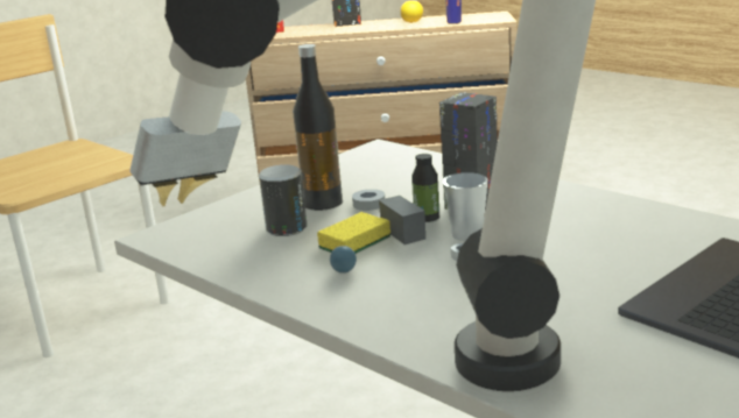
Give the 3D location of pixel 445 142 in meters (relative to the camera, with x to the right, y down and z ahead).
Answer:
(0.135, -0.117, 1.549)

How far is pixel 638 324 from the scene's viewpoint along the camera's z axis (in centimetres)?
117.2

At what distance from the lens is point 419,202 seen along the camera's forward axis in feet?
5.06

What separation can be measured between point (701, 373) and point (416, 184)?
625 mm

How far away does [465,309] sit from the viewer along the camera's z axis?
1.25 meters

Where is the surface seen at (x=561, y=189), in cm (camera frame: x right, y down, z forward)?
(36.3, -3.8, 165.1)

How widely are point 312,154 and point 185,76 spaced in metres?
0.75

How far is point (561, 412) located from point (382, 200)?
608 mm

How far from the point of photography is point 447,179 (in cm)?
146.9

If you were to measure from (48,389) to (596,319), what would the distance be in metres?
1.64

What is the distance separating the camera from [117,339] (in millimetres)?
2537

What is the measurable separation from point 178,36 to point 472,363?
0.52m

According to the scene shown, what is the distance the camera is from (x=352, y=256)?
1.37m

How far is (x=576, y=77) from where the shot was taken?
3.119 ft

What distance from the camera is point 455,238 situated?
1.48 metres

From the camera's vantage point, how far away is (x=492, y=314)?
1.02 meters

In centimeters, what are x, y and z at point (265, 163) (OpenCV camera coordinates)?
(-34.3, -15.0, 290.9)
